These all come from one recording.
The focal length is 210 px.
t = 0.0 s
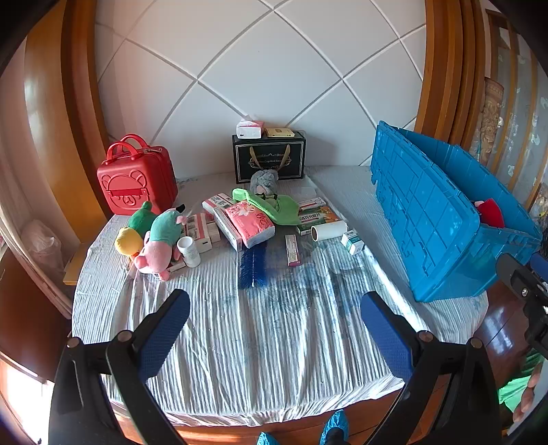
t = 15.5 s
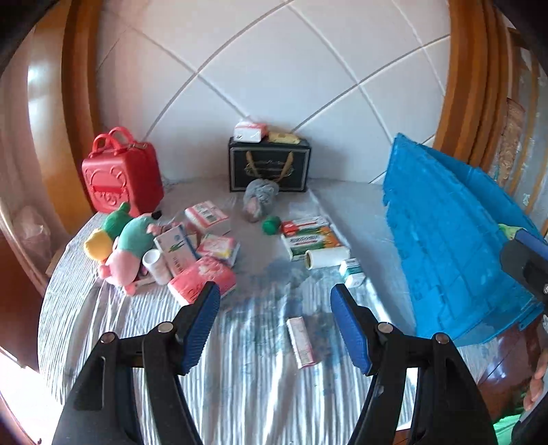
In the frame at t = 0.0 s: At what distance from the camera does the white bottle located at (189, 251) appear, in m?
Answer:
0.451m
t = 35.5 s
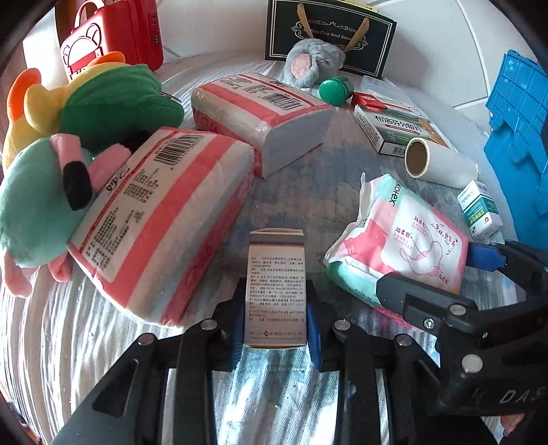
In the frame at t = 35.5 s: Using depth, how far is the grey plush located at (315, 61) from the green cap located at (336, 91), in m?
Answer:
0.091m
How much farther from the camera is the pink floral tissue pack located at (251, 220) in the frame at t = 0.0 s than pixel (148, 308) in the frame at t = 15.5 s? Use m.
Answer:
0.129m
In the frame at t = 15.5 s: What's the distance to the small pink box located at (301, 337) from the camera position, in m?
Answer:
0.345m
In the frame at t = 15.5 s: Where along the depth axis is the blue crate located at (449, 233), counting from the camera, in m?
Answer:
0.261m
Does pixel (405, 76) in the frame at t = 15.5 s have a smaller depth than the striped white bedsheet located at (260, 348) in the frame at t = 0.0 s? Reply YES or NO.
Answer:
NO
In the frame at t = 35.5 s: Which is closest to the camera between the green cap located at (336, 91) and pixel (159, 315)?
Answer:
Pixel (159, 315)
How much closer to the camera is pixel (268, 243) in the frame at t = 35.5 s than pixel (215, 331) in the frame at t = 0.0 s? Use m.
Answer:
0.261m
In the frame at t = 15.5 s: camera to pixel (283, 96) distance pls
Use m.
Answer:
0.643m
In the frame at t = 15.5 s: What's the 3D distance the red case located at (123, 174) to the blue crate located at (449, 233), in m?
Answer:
0.759m
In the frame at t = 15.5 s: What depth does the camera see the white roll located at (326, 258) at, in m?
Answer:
0.476m
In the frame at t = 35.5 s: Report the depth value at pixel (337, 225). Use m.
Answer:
0.153m
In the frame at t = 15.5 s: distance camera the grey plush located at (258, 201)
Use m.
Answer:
0.618m
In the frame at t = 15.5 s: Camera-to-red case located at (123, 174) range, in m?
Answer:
0.461m
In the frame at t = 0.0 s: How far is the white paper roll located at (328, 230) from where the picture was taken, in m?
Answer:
0.542m
